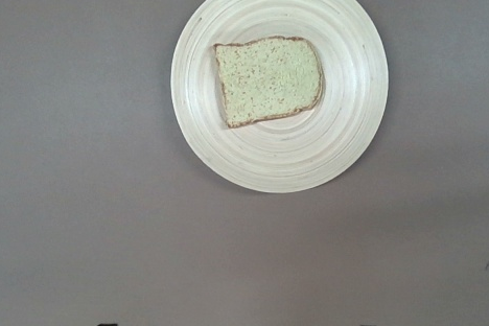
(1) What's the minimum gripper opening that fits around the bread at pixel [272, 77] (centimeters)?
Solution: 14.4 cm
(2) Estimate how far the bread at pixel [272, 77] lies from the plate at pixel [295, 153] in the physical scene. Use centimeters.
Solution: 11.2 cm
